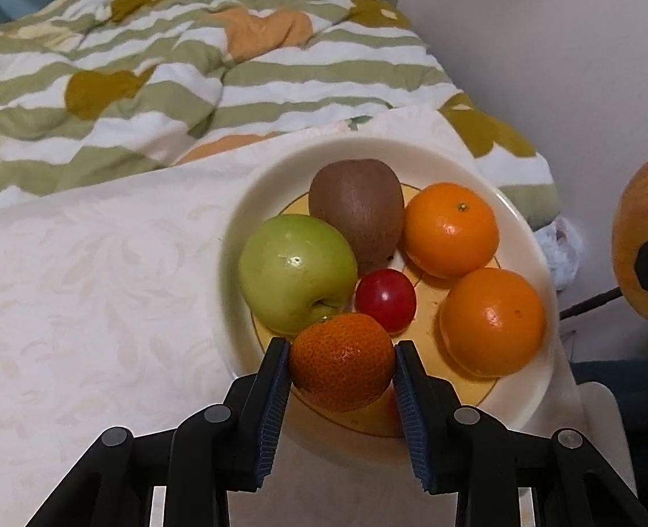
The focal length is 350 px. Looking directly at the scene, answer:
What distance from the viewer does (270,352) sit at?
104mm

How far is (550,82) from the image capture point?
56.6 cm

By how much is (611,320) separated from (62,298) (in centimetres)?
83.4

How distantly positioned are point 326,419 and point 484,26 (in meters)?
0.947

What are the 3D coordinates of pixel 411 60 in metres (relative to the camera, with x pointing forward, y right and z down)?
(0.648, 0.183, -0.434)

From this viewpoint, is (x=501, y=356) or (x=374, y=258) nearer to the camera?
(x=501, y=356)

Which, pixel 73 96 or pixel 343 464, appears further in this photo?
pixel 73 96

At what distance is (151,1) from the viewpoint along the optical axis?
0.656 m

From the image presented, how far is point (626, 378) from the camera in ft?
1.162

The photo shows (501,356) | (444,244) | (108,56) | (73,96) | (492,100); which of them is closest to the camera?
(501,356)

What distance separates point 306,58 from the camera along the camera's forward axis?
625mm

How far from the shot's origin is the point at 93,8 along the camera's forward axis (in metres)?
0.586

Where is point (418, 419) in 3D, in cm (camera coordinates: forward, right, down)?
(7.6, 2.2, 3.7)

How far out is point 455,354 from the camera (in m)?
0.169

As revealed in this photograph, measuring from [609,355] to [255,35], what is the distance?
39.03 inches

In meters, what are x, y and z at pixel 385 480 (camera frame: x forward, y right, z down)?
(0.155, 0.030, 0.112)

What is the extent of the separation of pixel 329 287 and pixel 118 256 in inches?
5.15

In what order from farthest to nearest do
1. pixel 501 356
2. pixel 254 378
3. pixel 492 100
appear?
1. pixel 492 100
2. pixel 501 356
3. pixel 254 378

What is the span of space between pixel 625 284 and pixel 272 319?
147mm

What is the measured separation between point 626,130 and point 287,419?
70.5 cm

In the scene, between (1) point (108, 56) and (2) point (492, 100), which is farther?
(2) point (492, 100)

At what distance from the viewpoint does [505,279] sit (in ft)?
0.527

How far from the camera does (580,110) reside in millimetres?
516
